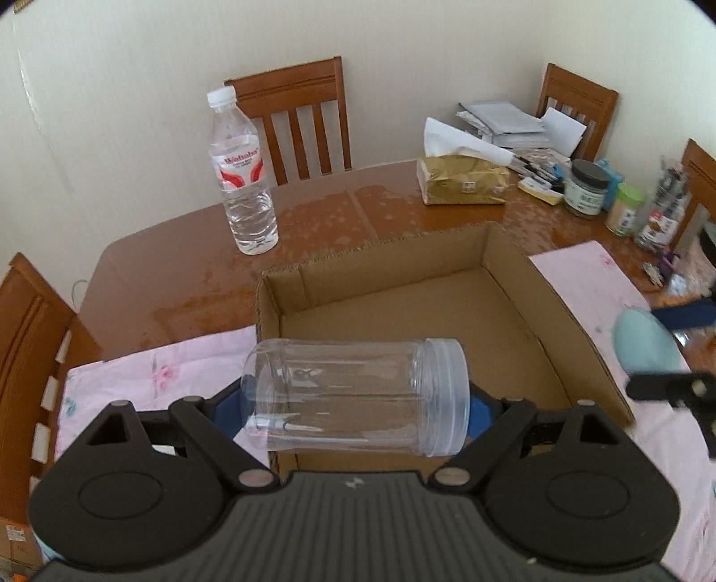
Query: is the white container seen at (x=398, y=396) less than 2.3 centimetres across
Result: nope
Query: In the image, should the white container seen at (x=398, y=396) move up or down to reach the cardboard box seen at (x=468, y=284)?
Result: up
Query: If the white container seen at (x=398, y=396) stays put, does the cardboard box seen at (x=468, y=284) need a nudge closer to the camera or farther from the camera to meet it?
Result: closer
